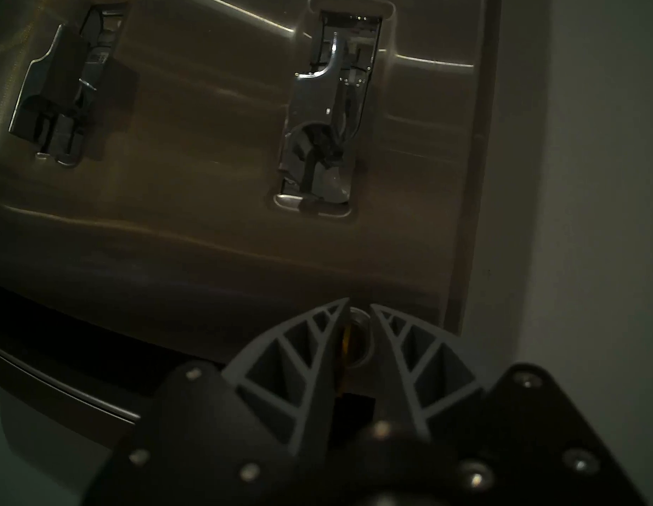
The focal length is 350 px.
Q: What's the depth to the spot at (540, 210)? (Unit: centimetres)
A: 16.7 cm.
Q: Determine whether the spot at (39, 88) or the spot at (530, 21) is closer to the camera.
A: The spot at (39, 88).
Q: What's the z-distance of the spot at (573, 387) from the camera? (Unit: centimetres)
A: 16.4 cm.
